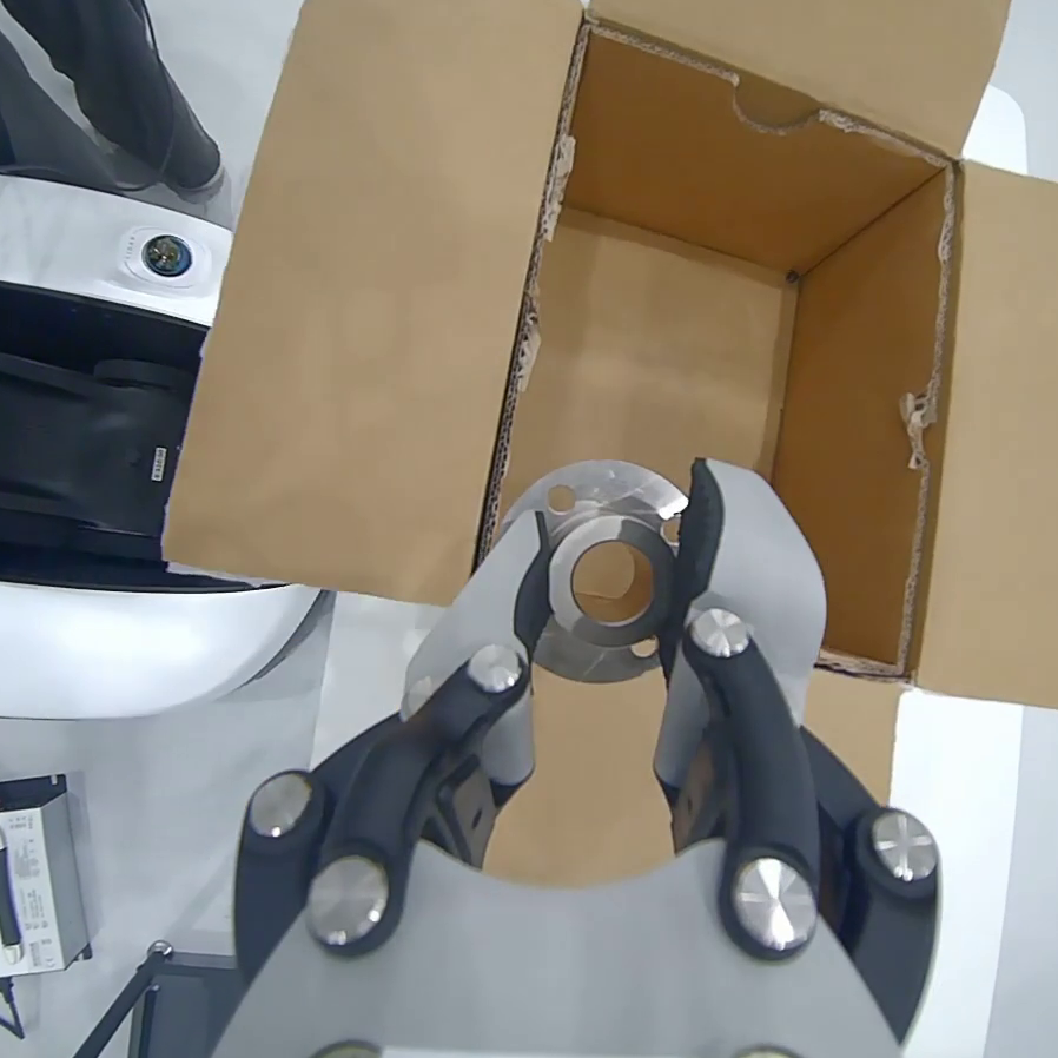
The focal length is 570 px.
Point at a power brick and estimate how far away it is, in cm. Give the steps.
Location: (20, 886)
Edge pixels: (5, 783), (31, 973)
Size in pixels = sqrt((31 - 5)^2 + (973 - 783)^2) = 192 px
Real size: about 27.0 cm
Depth = focal length * real size / size in pixels = 570 * 27.0 / 192 = 80.2 cm
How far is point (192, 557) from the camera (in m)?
0.22
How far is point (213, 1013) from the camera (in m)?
0.82
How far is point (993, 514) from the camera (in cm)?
29.8
